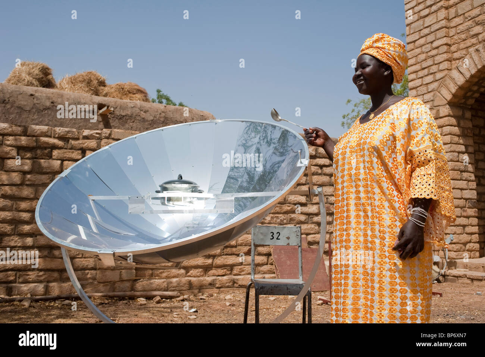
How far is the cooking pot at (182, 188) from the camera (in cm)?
292.0
